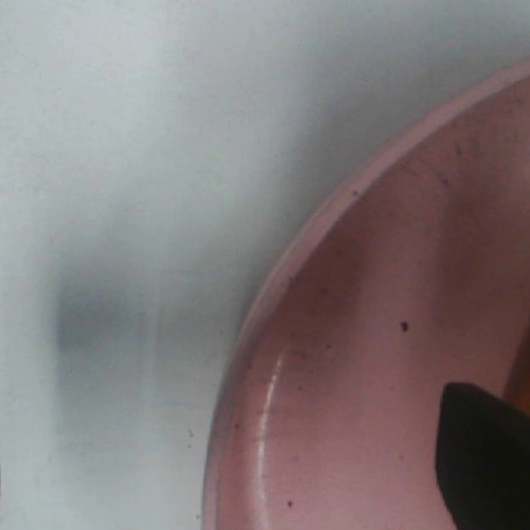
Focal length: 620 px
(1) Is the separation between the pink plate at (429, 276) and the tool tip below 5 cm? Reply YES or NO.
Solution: NO
